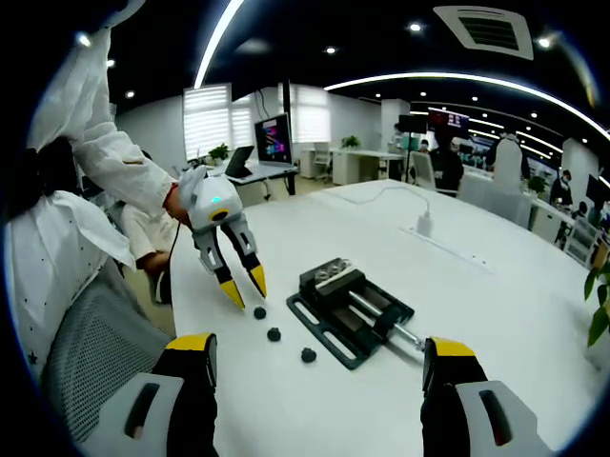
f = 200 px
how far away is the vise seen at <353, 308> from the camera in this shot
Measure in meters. 0.269 meters
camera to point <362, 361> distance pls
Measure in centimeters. 20.6 centimeters
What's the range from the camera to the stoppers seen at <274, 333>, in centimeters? 24.2 centimeters
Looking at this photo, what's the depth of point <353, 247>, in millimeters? 452 millimeters
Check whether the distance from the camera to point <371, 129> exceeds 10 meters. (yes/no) no
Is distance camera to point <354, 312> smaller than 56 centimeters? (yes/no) yes
